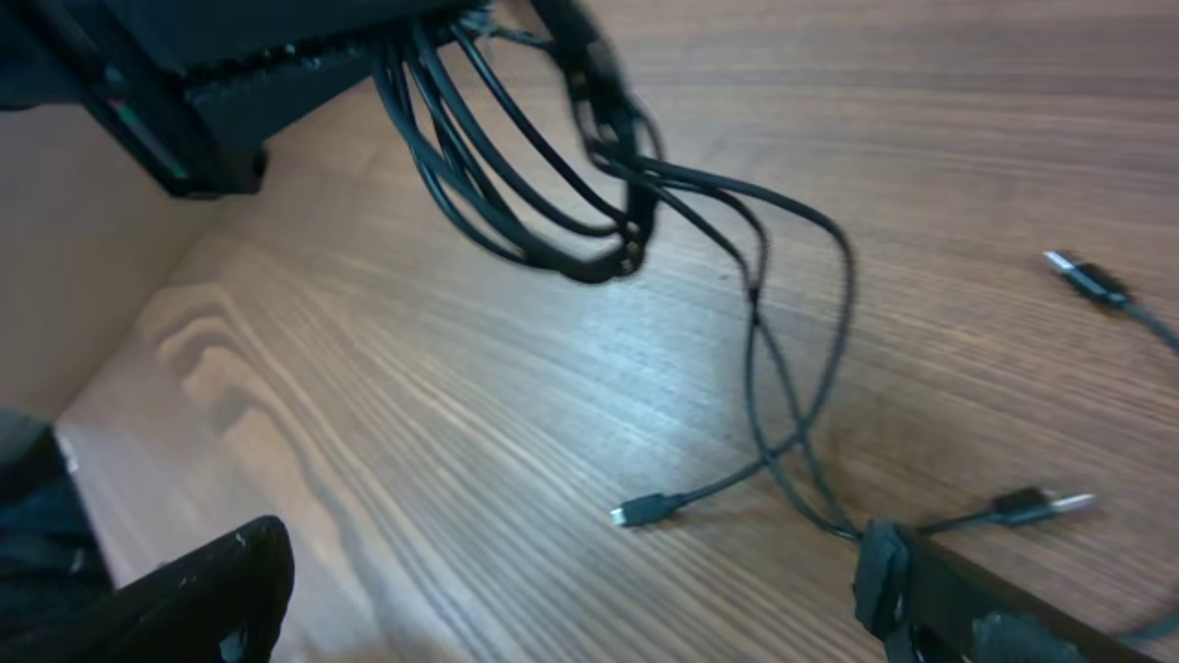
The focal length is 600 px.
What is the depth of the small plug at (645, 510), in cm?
30.8
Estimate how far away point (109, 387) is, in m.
0.67
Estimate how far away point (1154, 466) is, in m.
0.21
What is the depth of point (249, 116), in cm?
15.6
